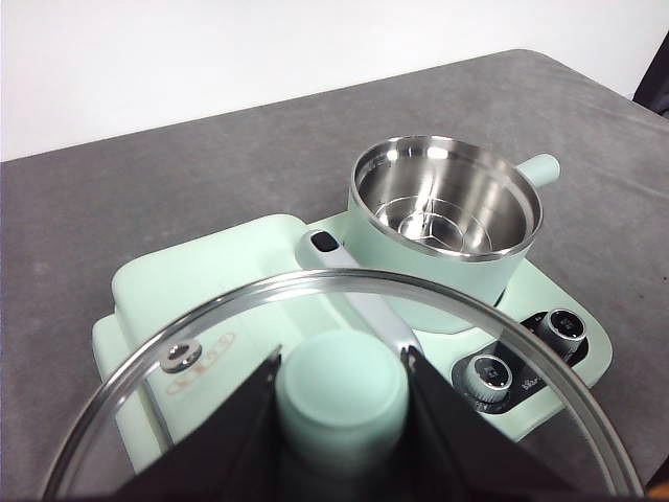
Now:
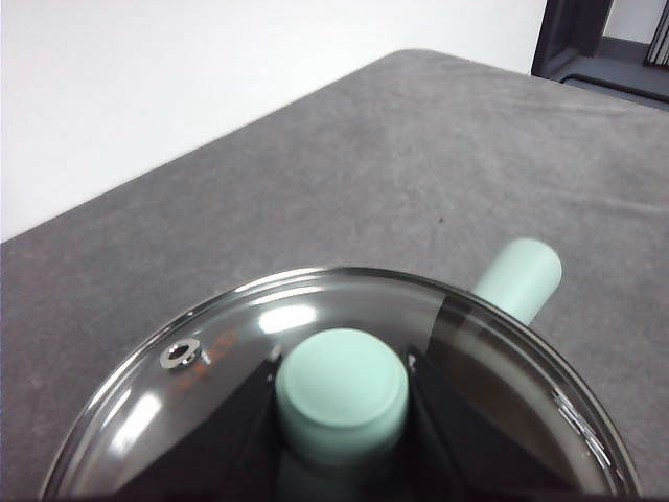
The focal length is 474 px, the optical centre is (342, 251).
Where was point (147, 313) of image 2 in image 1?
[327, 163]
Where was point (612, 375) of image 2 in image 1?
[581, 259]
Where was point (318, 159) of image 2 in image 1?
[439, 109]
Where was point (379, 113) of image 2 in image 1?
[490, 90]
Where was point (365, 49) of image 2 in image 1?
[493, 42]
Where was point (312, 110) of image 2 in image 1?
[442, 76]
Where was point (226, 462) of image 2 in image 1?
on the gripper
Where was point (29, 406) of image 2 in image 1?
[268, 186]
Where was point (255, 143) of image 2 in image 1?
[399, 89]
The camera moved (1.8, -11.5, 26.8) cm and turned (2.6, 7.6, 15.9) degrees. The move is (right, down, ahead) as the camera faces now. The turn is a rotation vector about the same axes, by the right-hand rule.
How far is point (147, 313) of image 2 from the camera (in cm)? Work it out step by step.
Match in image 1: (327, 163)
Lens distortion: small
Without the rotation = (327, 163) rotated by (-2.6, -7.6, -15.9) degrees = (244, 200)
Parallax in y = 200 - 313 = -113 px
Pixels from centre = 200 - 251 = -51 px
Depth = (focal length · move down - pixels from centre · move ahead) / parallax = (474 · (-11.5) - (-51) · 26.8) / (-113) = (-5451 - (-1366.8)) / (-113) = -4084.2 / (-113) = 36.1 cm
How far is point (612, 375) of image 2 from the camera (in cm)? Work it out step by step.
Match in image 1: (581, 259)
Lens distortion: small
Without the rotation = (581, 259) rotated by (-2.6, -7.6, -15.9) degrees = (504, 225)
Parallax in y = 225 - 375 = -150 px
Pixels from centre = 225 - 251 = -26 px
Depth = (focal length · move down - pixels from centre · move ahead) / parallax = (474 · (-11.5) - (-26) · 26.8) / (-150) = (-5451 - (-696.8)) / (-150) = -4754.2 / (-150) = 31.7 cm
